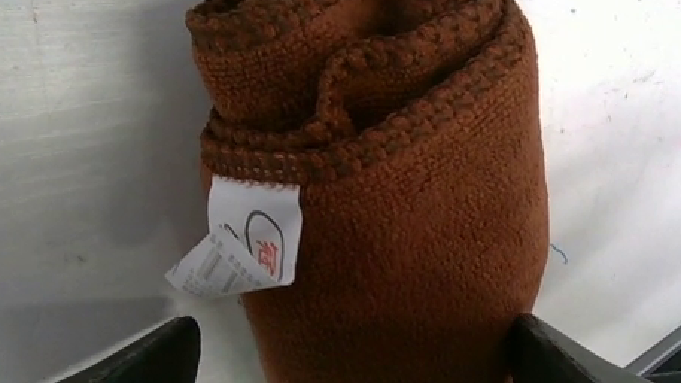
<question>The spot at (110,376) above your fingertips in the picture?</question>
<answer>No.</answer>
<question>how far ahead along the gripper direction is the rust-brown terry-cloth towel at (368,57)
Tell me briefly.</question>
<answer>0.9cm in the pointing direction.</answer>
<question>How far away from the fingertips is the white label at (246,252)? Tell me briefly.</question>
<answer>About 4.4cm straight-line.</answer>
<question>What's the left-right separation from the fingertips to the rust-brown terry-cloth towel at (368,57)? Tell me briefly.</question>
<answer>Roughly 0.5cm right.</answer>
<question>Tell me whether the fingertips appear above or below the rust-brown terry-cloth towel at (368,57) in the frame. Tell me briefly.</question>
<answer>In the frame, the fingertips are below the rust-brown terry-cloth towel at (368,57).</answer>
